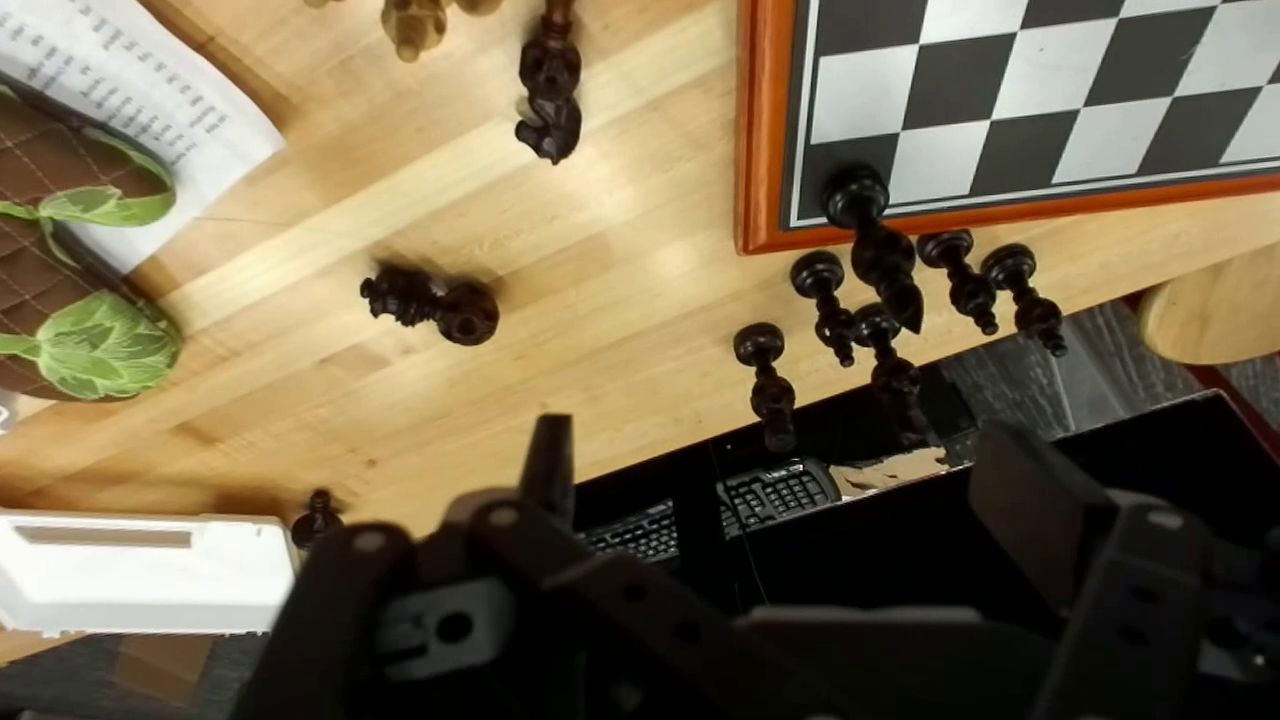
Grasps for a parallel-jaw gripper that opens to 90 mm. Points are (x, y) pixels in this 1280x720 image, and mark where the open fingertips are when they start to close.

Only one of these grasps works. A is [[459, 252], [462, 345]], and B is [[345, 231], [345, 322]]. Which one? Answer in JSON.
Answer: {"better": "A", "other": "slips"}

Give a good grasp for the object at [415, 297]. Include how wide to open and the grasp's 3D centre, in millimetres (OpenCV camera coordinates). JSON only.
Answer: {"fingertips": [[435, 337], [446, 251]], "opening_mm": 62, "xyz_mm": [-104, -33, 380]}

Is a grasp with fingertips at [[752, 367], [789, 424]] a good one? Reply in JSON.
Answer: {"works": true}

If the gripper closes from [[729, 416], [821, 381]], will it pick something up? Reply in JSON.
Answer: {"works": true}

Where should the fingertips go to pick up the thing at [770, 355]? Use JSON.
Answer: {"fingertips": [[742, 406], [799, 381]]}

